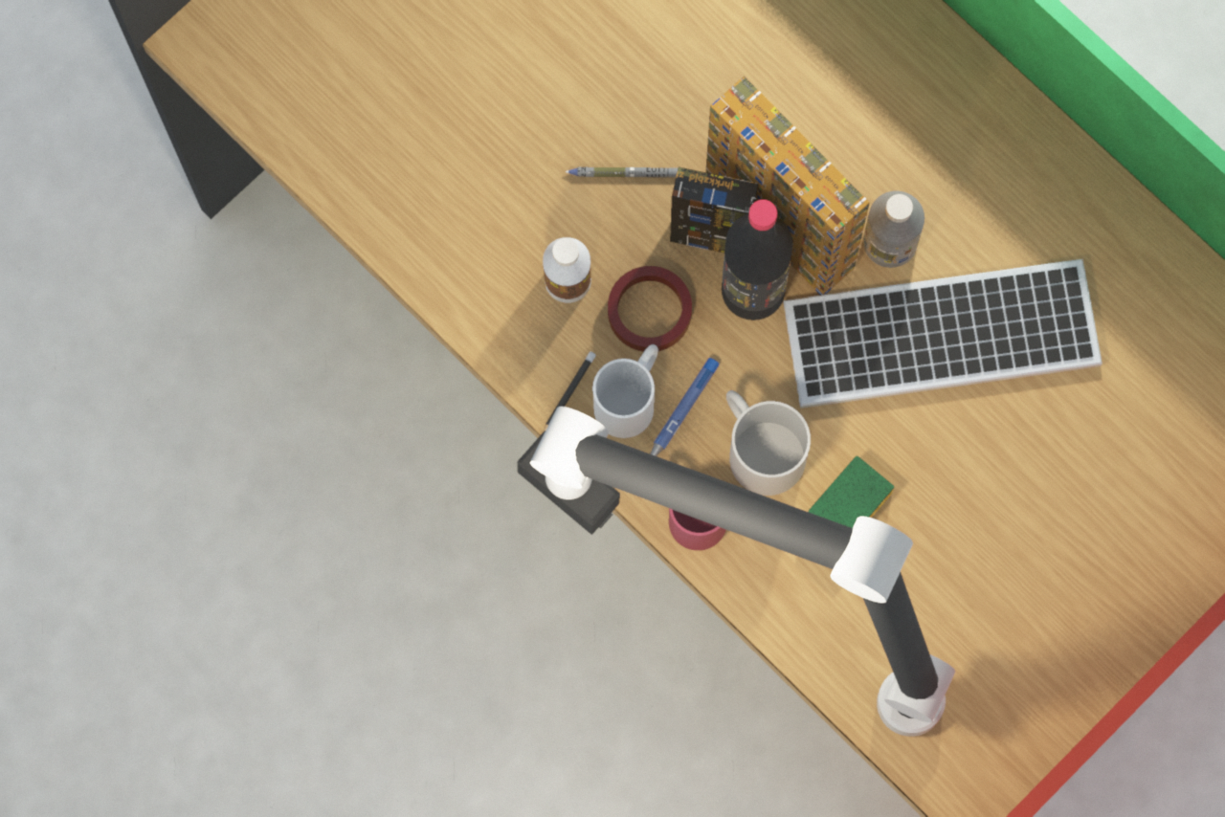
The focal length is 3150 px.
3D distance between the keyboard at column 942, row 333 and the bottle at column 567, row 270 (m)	0.5
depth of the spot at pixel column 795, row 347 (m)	3.7
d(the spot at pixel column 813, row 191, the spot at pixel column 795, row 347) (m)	0.3
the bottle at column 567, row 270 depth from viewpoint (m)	3.6
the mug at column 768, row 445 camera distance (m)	3.7
